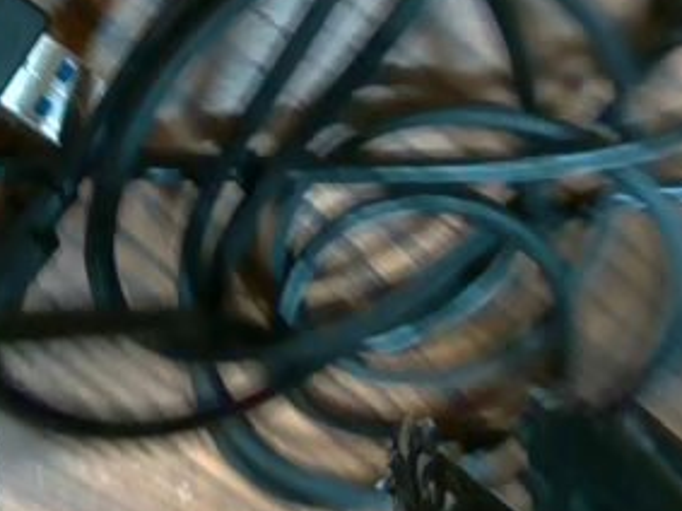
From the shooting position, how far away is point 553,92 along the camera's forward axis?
0.494 feet

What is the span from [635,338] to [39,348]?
0.423 feet

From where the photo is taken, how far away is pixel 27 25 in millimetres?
103

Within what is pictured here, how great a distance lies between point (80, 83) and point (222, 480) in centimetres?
8.7

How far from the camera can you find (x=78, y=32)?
0.363 ft

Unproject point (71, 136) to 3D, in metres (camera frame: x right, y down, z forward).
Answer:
(-0.041, -0.018, 0.115)

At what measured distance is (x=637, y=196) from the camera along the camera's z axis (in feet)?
0.543

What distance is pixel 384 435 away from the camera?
0.171m

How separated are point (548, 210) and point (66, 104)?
93mm

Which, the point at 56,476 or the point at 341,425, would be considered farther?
the point at 341,425

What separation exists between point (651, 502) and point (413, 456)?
0.191 ft

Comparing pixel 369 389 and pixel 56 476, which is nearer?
pixel 56 476

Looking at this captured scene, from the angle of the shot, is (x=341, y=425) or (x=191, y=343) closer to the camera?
(x=191, y=343)

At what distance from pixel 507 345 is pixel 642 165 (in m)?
0.044

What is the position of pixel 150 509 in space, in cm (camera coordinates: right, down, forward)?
(-3.8, 5.1, 15.5)

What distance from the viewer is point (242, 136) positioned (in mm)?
126

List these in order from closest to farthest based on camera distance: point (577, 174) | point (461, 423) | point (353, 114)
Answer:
point (353, 114) < point (577, 174) < point (461, 423)

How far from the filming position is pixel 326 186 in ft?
0.446

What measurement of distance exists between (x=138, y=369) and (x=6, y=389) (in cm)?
2.4

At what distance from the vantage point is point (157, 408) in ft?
0.478

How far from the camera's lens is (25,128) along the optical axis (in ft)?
0.368

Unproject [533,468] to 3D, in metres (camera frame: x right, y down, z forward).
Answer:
(0.033, 0.037, 0.149)

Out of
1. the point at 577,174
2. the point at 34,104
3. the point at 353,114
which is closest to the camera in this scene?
the point at 34,104
